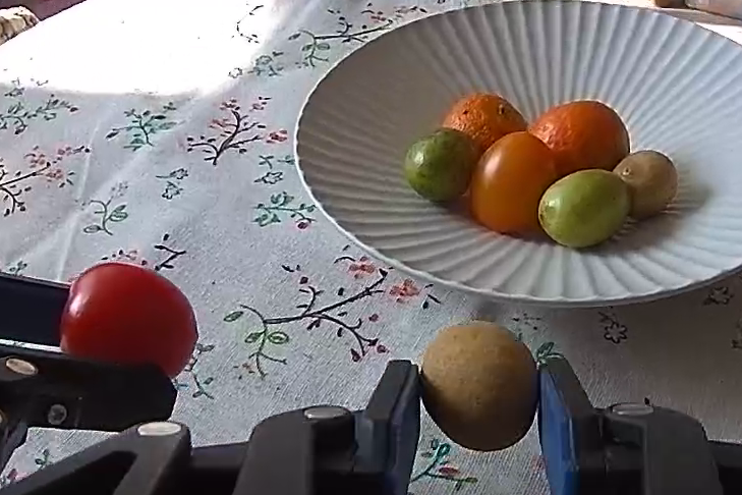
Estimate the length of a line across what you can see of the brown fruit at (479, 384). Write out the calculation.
Physical span ≈ 2.4 cm
Opposite edges: (471, 322), (489, 451)
Span in the image = sqrt((489 - 471)^2 + (451 - 322)^2) = 130 px
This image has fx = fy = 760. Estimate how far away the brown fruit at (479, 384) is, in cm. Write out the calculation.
Distance = focal length * physical span / span in the image = 760 * 2.4 / 130 = 14.0 cm
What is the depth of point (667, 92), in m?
0.34
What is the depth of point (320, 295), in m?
0.27
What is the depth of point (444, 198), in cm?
28.5
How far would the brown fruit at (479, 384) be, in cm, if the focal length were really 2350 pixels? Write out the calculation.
Distance = focal length * physical span / span in the image = 2350 * 2.4 / 130 = 43.4 cm
